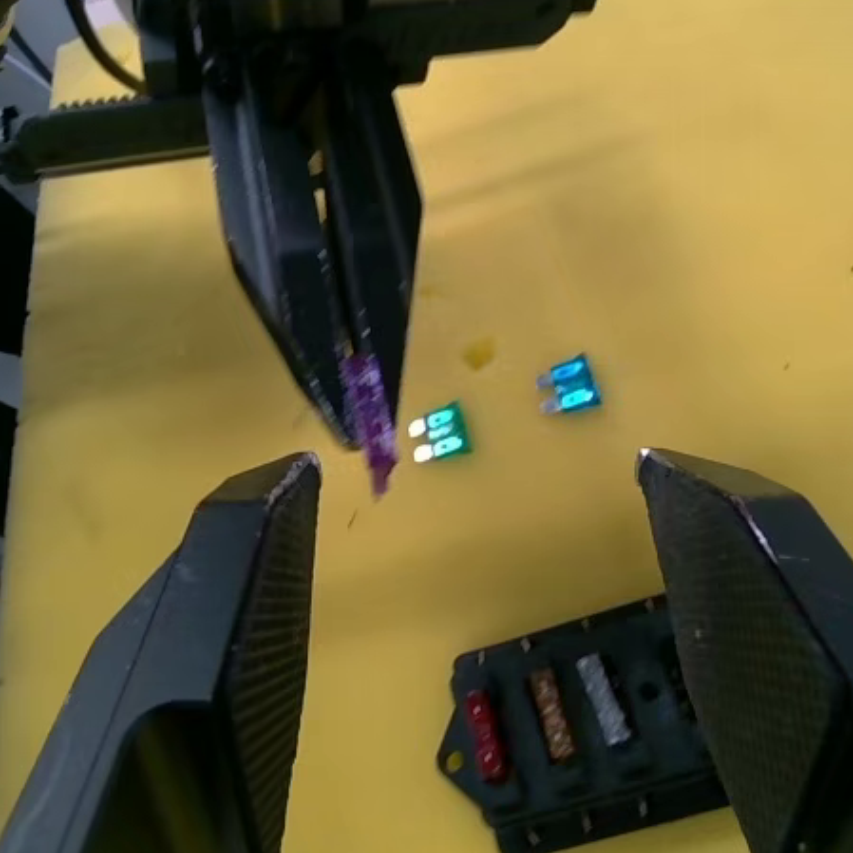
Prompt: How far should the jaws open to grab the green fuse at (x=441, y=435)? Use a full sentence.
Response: To grasp the green fuse at (x=441, y=435), the gripper must open about 1.7 centimeters.

